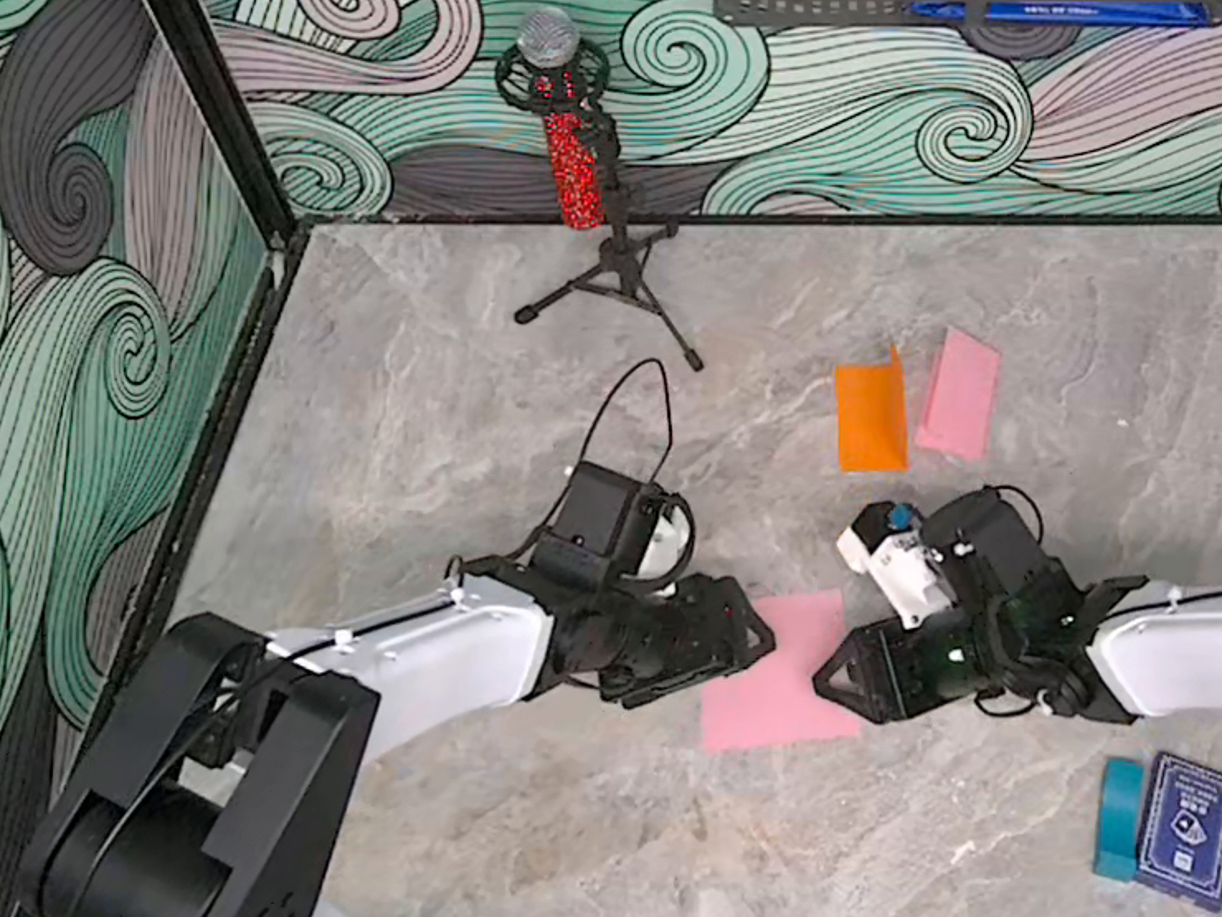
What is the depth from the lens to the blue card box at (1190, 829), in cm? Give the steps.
Opposite edges: (1178, 895), (1201, 763)
True size ≈ 9.0 cm
Size in the image = √((1201 − 1178)² + (895 − 763)²) = 134 px
Focal length ≈ 1200 px
Distance from the camera = focal length × true size ÷ size in the image = 1200 × 9.0 ÷ 134 = 80.6 cm
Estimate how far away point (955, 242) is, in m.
1.224
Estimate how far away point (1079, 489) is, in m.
1.031
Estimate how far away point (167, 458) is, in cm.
107.3
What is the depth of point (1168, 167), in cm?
122.9
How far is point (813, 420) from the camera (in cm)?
107.8
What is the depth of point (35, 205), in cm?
89.1
